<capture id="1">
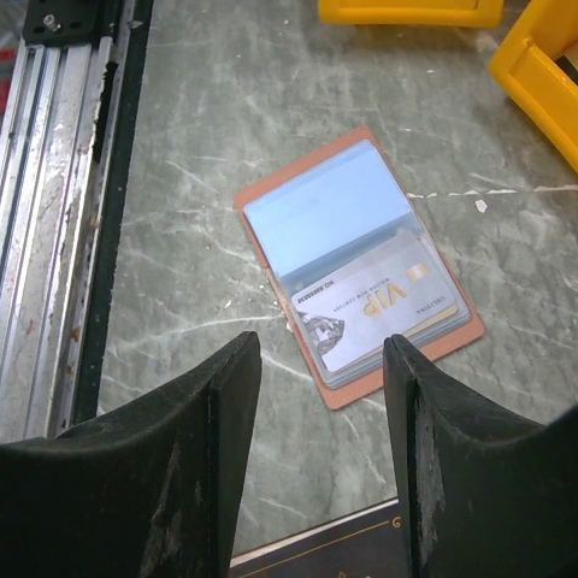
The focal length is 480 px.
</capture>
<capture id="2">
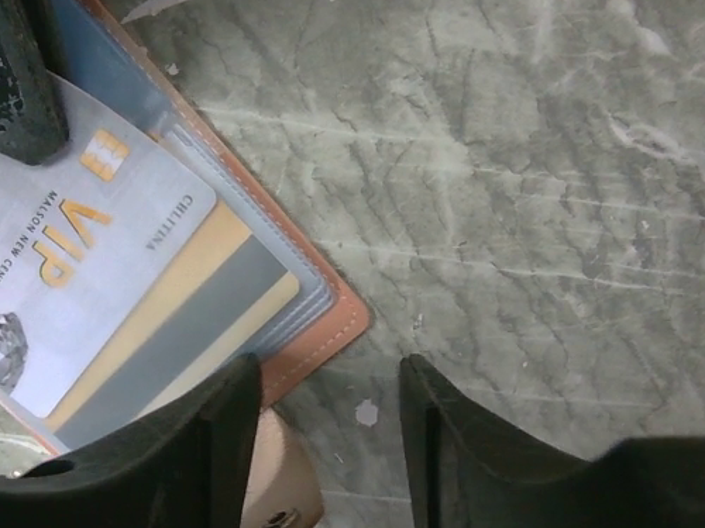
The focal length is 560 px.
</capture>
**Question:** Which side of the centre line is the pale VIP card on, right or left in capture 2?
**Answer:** left

